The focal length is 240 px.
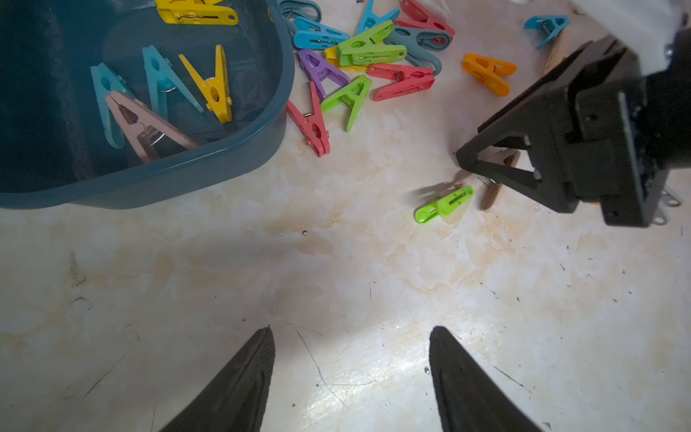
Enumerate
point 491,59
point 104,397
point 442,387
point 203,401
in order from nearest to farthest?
point 203,401 → point 442,387 → point 104,397 → point 491,59

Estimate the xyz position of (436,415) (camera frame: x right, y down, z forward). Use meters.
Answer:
(0.061, 0.132, 0.164)

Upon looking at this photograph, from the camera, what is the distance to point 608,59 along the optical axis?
11.0 cm

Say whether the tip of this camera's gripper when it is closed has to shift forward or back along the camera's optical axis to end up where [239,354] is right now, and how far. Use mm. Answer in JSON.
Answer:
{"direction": "back", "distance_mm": 17}

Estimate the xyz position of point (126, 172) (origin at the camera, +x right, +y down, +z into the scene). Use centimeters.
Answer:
(-9.6, -1.5, 10.5)

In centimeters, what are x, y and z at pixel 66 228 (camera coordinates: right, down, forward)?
(-18.0, 1.1, 15.4)

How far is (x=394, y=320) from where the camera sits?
0.172 m

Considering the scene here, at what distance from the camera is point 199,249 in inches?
6.43

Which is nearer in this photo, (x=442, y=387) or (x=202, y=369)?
(x=442, y=387)

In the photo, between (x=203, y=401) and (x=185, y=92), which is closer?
(x=203, y=401)

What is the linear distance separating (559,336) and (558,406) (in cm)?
4.6

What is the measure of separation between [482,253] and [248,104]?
8.34 inches

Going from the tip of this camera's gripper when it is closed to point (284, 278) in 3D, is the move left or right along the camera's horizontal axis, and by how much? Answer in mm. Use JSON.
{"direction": "left", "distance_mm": 43}

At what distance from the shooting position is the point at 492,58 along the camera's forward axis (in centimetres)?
23.2

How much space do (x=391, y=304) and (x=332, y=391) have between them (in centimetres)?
6.5

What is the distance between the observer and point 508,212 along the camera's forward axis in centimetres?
20.2

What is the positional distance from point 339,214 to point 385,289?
6.1 cm

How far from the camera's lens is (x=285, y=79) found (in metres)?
0.124

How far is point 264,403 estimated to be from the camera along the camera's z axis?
8.9 cm

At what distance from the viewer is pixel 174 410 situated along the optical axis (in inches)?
5.68

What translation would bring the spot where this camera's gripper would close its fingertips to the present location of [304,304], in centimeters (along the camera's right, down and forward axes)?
(-2.9, 1.0, 7.1)

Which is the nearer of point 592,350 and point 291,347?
point 291,347

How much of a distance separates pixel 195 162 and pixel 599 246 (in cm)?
30.8

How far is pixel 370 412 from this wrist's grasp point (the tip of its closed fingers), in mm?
99

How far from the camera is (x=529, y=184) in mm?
152

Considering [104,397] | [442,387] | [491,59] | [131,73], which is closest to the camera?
[442,387]

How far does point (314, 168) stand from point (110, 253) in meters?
0.143
